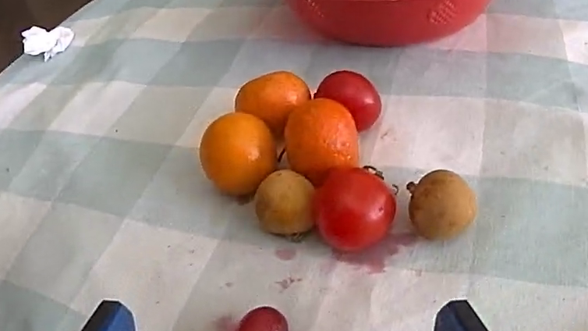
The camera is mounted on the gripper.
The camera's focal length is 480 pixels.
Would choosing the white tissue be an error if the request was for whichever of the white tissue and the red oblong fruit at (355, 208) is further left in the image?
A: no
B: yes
A: no
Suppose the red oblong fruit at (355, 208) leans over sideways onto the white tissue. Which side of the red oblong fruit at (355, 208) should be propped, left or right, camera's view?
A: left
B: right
A: left
